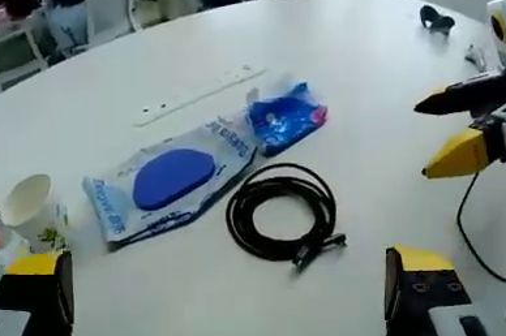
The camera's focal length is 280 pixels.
Is the paper cup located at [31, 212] positioned nearer to the camera than the white power strip, or farther away from it? Answer with closer or farther. Answer in JSON.

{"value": "closer"}

which direction in depth does the blue lid travel to get to the white power strip: farther from the camera or closer to it? Answer in JSON.

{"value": "farther"}

Can you tell me if the paper cup is right or left of the blue lid in this shot? Answer in JSON.

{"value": "left"}

Imagine the robot picked up the blue packet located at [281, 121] and placed it at the paper cup. Would it have moved the object closer to the camera or farther from the camera? Answer in JSON.

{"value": "closer"}

Direction check: does moving the blue lid to the blue packet mean going left or right in the image? Answer in JSON.

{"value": "right"}

The blue packet: which way does the white power strip have to move to get there, right or left? Answer in JSON.

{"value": "right"}

